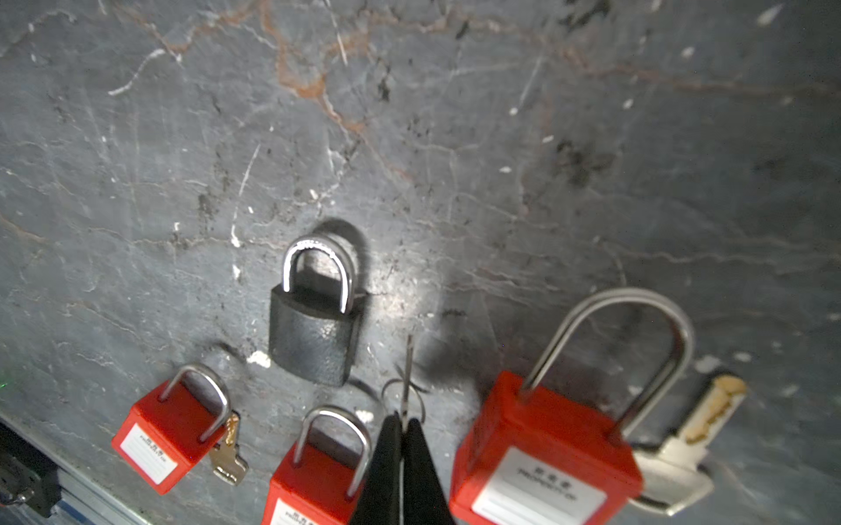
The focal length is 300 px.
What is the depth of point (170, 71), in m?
0.10
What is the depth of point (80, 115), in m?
0.12
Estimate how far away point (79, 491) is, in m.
0.24
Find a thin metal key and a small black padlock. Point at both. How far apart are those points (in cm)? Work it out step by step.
Thin metal key: at (679, 484), depth ≈ 9.3 cm
Small black padlock: at (313, 320), depth ≈ 9.9 cm
Offset in the image plane ≈ 12.6 cm
Depth offset = 9.9 - 9.3 = 0.6 cm
Total distance = sqrt(offset in the image plane^2 + depth offset^2) = sqrt(12.6^2 + 0.6^2) = 12.6 cm
